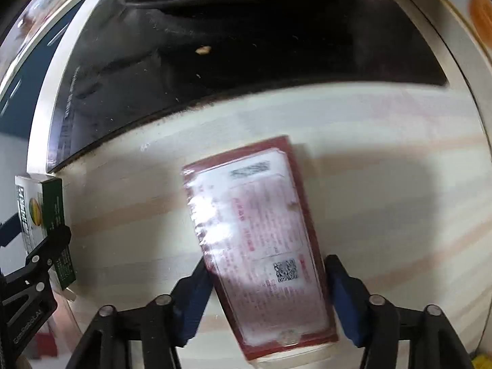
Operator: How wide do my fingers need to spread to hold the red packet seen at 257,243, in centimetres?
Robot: roughly 4.8 centimetres
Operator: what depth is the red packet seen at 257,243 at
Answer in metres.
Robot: 0.086 metres from the camera.
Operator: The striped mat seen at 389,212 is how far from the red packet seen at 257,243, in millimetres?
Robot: That's roughly 70 millimetres.
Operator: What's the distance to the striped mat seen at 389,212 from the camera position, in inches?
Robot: The depth is 3.9 inches.
